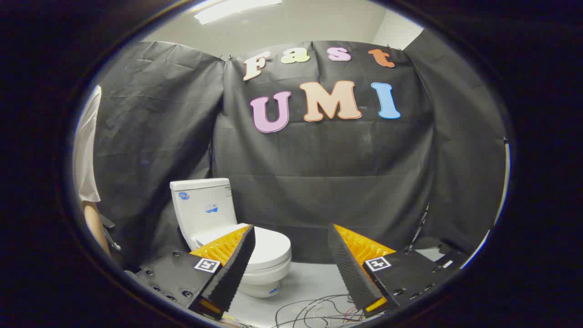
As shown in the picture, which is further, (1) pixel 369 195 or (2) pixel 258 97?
(2) pixel 258 97

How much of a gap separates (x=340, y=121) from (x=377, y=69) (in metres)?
0.58

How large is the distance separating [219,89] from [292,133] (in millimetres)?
799

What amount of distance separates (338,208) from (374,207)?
224 millimetres

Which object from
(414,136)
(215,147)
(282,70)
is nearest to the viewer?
(414,136)

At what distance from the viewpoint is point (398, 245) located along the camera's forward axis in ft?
2.33

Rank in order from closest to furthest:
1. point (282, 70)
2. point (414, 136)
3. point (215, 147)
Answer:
point (414, 136), point (282, 70), point (215, 147)

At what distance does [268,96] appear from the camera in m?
0.88

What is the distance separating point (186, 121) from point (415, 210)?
1.65 meters

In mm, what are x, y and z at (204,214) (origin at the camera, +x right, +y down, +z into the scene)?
(-472, 269, 647)

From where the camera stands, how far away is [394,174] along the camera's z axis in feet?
2.43

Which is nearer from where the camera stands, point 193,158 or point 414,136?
point 414,136

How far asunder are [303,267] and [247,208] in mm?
611

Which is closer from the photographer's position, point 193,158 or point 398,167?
point 398,167

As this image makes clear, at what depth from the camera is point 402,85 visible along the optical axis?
0.64 meters

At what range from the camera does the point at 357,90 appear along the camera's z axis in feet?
2.38

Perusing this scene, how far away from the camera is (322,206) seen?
0.85 m

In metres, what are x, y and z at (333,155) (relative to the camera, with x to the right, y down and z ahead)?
(0.218, -0.094, 0.814)

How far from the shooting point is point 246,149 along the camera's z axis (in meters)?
0.96

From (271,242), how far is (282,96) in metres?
0.94

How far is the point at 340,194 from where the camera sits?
2.700ft

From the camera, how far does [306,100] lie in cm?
80.2

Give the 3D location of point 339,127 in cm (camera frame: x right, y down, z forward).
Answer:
(25.3, -27.4, 78.5)
